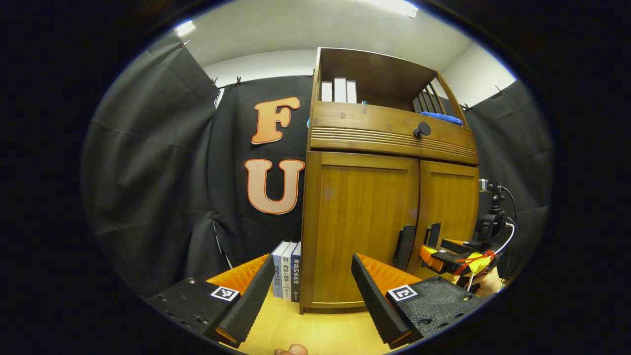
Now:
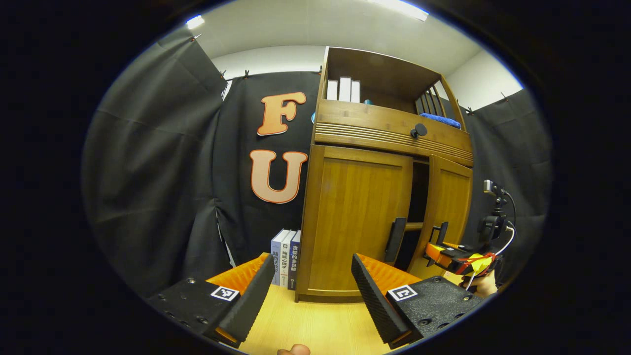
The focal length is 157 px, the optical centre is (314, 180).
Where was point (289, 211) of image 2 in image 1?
[288, 223]
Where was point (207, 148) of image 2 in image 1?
[201, 159]
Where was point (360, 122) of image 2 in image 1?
[358, 123]
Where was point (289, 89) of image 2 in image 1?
[282, 95]
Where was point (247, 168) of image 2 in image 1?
[243, 179]
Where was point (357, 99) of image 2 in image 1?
[353, 100]
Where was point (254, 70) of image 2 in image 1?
[246, 76]
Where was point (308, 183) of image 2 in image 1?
[306, 191]
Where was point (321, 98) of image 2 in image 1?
[315, 100]
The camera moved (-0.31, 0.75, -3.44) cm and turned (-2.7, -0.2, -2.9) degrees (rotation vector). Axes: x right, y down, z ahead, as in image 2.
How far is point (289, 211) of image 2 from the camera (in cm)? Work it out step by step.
In image 1: (288, 223)
Lens distortion: too large to triangulate
Estimated depth ≈ 83.9 cm
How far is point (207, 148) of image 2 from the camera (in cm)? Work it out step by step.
In image 1: (201, 159)
Lens distortion: too large to triangulate
Estimated depth ≈ 73.5 cm
